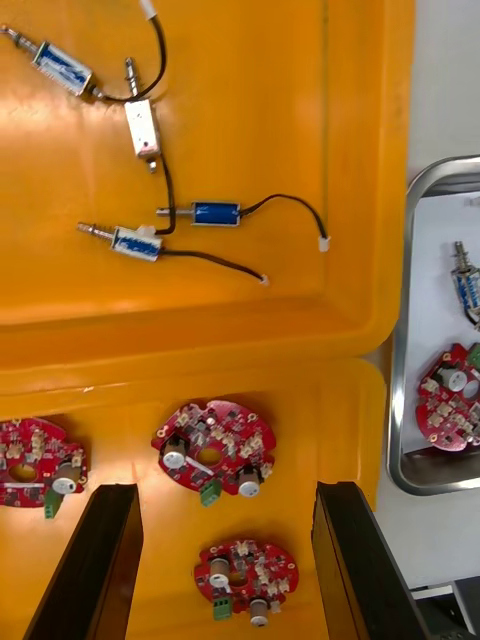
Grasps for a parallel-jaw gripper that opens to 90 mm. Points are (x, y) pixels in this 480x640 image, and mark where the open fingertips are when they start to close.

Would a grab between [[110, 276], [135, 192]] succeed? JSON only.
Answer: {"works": true}

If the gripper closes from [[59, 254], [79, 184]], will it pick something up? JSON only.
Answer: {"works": false, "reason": "slips"}

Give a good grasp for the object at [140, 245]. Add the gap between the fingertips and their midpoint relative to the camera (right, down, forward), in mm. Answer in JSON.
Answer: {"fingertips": [[120, 267], [134, 206]], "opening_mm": 40, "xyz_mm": [-67, -47, 254]}

